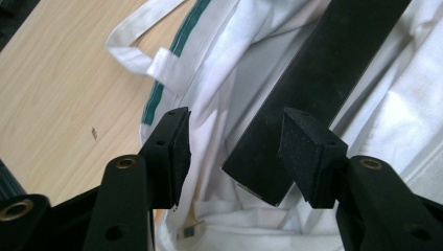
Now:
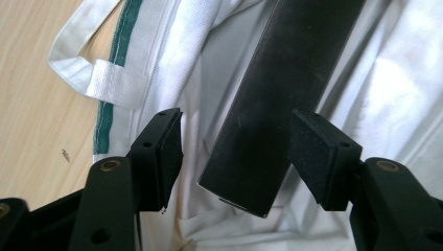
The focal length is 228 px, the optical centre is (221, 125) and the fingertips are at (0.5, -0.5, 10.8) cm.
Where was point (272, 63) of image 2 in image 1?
[301, 76]
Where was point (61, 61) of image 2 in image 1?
[117, 48]
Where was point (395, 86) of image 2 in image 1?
[403, 115]
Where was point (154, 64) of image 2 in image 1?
[200, 62]
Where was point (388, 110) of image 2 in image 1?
[394, 134]
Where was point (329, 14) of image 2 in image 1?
[354, 45]
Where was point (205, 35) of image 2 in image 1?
[246, 46]
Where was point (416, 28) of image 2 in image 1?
[425, 70]
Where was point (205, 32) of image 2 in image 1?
[246, 45]
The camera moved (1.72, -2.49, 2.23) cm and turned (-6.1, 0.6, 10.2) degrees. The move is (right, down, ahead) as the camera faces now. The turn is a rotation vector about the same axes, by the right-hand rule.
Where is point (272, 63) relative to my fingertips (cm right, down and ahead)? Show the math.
In image 1: (301, 76)
Lens distortion: small
Without the rotation = (301, 76) rotated by (6.1, -0.6, -10.2) degrees = (288, 36)
Parallax in y = 36 - 63 = -27 px
Pixels from centre = 36 - 125 = -89 px
Depth = (focal length · move down - pixels from centre · move ahead) / parallax = (228 · (-2.49) - (-89) · 2.23) / (-27) = (-567.72 - (-198.47)) / (-27) = -369.25 / (-27) = 13.7 cm
Right of the camera = (x - centre x) · depth / focal length = (272 - 221) · 13.7 / 228 = 3.1 cm
Down from the camera = (y - centre y) · depth / focal length = (63 - 125) · 13.7 / 228 = -3.7 cm
From the fingertips = (right, down, depth) - fingertips = (3.1, -3.7, 13.7) - (0.5, -0.5, 10.8) = (2.6, -3.2, 2.9) cm
Is that point where the fingertips would close? no
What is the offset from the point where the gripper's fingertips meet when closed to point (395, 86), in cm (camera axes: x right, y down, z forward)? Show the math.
In image 1: (403, 115)
Lens distortion: small
Without the rotation = (403, 115) rotated by (6.1, -0.6, -10.2) degrees = (396, 58)
Parallax in y = 58 - 86 = -28 px
Pixels from centre = 58 - 125 = -67 px
Depth = (focal length · move down - pixels from centre · move ahead) / parallax = (228 · (-2.49) - (-67) · 2.23) / (-28) = (-567.72 - (-149.41)) / (-28) = -418.31 / (-28) = 14.9 cm
Right of the camera ≈ 11.5 cm
Down from the camera ≈ -2.6 cm
From the fingertips = (right, down, depth) - fingertips = (11.5, -2.6, 14.9) - (0.5, -0.5, 10.8) = (11.0, -2.1, 4.1) cm
Is that point where the fingertips would close? no
